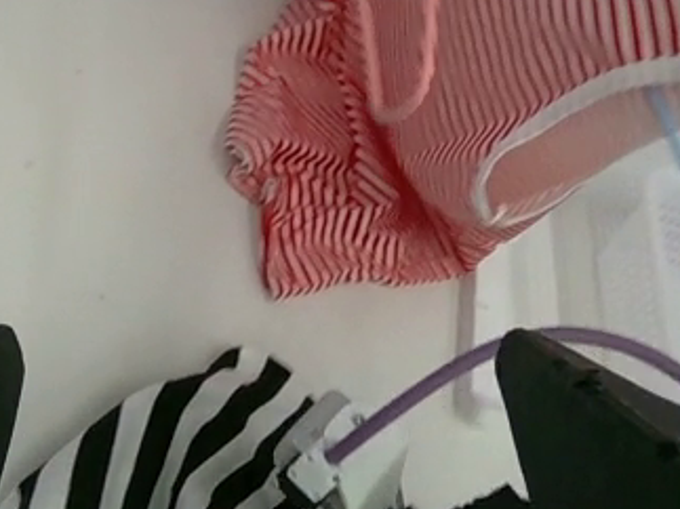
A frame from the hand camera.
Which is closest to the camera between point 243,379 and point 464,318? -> Point 243,379
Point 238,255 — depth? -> 595 mm
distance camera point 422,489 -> 588 mm
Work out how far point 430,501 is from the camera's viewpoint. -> 587 mm
